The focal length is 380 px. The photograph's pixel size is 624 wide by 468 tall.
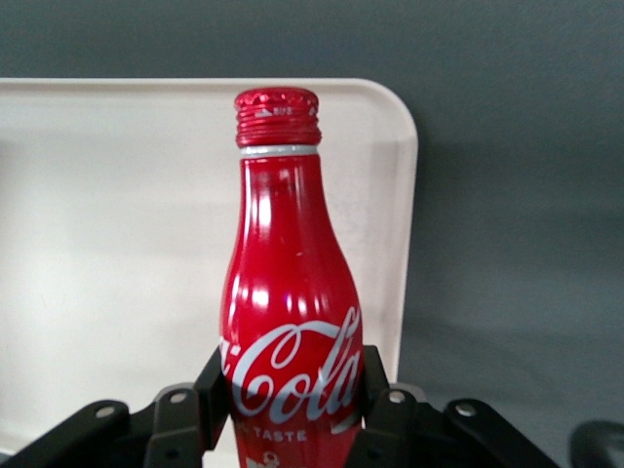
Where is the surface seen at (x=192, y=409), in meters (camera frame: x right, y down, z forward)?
(-0.034, 0.048, 0.102)

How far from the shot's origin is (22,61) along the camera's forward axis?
0.240 metres

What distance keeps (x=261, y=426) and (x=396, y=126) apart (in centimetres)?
15.7

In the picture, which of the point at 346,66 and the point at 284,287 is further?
the point at 346,66

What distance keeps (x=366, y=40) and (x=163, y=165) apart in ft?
0.453

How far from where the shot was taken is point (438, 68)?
0.193 meters

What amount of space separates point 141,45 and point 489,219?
22.4 cm

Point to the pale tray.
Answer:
(107, 243)

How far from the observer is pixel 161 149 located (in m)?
0.228

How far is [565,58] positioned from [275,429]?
0.209 metres

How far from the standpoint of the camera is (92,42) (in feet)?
0.750

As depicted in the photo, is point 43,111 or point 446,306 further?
point 43,111

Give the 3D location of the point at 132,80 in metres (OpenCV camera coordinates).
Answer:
(-0.110, -0.092, 0.222)

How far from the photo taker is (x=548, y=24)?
181 millimetres

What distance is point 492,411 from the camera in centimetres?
9.7

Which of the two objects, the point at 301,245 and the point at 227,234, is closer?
the point at 301,245

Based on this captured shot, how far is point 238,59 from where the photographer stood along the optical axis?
0.212 metres

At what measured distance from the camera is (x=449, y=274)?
20.5cm
